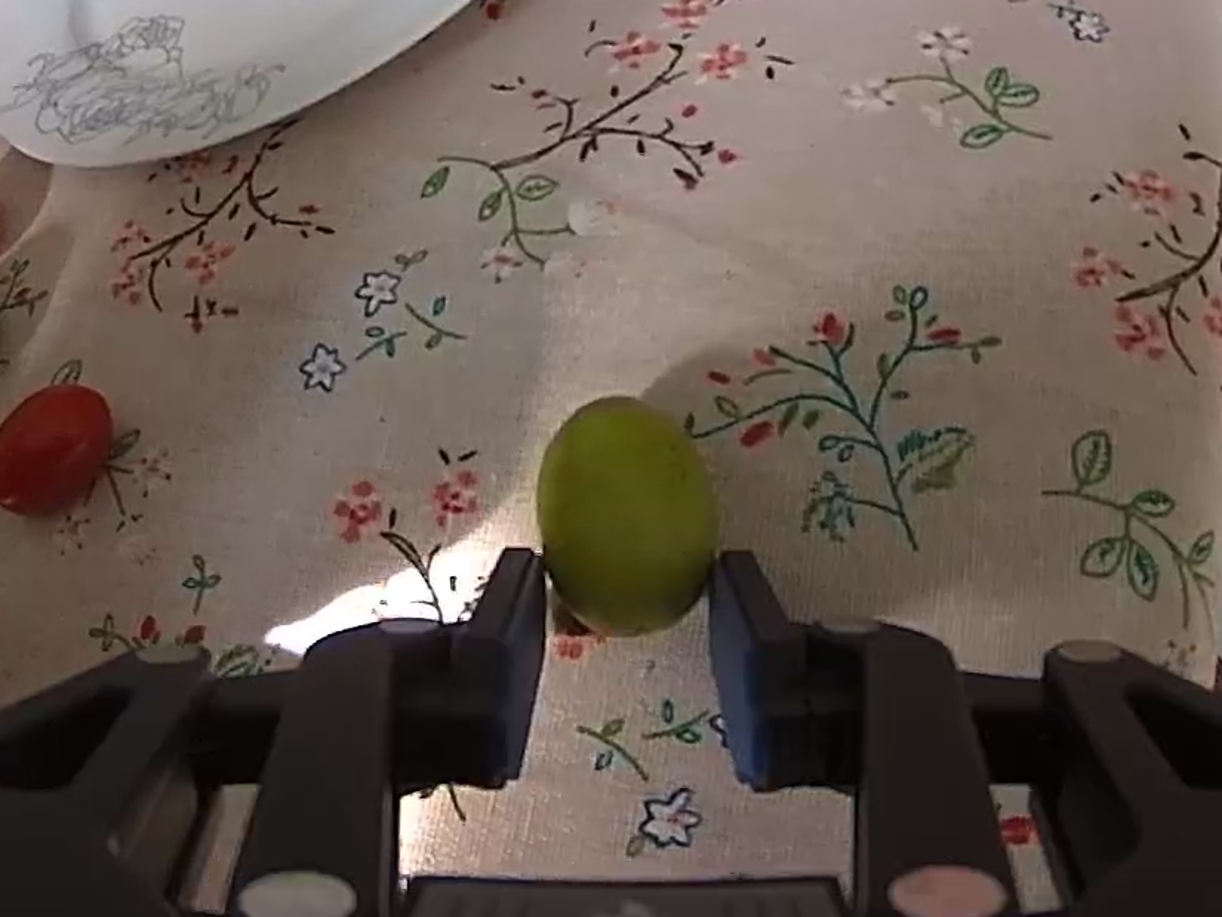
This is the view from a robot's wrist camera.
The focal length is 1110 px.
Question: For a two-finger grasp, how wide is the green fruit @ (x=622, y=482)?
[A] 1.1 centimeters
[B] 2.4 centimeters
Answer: B

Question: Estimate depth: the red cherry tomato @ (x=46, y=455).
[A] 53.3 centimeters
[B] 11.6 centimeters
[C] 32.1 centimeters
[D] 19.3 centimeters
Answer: D

